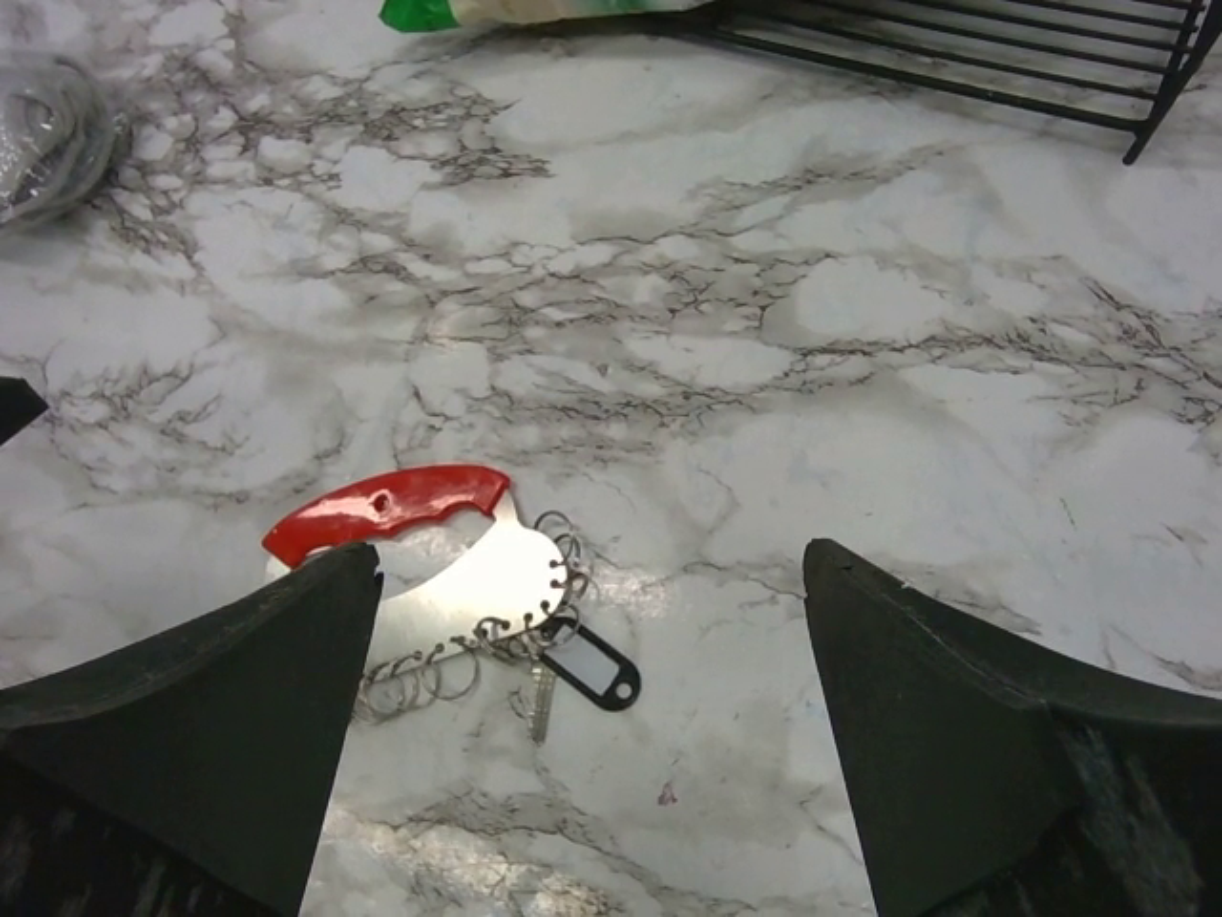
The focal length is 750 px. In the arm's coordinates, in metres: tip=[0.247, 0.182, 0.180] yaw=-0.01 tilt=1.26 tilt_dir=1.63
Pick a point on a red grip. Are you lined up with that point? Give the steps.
Red grip: pixel (375, 507)
Where the gripper would land if it went straight down: (680, 662)
Error right in the picture ≈ -0.136 m
Error up in the picture ≈ 0.072 m
Picture right, in the arm's axes = (cos(yaw), sin(yaw)) = (cos(-0.01), sin(-0.01)) = (1.000, -0.010)
Picture up, in the arm's axes = (-sin(yaw), cos(yaw)) = (0.010, 1.000)
Move = error right * picture right + error up * picture up = -0.136 * (1.000, -0.010) + 0.072 * (0.010, 1.000) = (-0.135, 0.073) m
Goal = tip + move = (0.247, 0.182) + (-0.135, 0.073) = (0.112, 0.255) m
Length of the move = sqrt((-0.135)^2 + 0.073^2) = 0.153 m
Lined up (within 0.02 m)? 0.153 >= 0.02, so no
